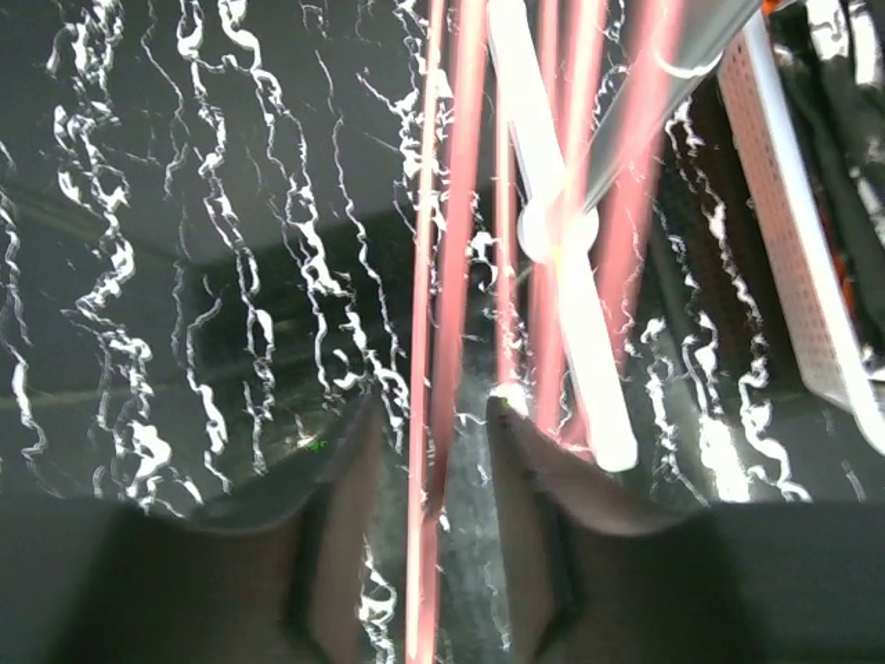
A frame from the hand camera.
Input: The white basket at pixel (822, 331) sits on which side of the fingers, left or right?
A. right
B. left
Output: A. right
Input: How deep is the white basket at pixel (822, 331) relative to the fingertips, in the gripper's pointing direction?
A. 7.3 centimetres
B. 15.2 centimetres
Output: B. 15.2 centimetres
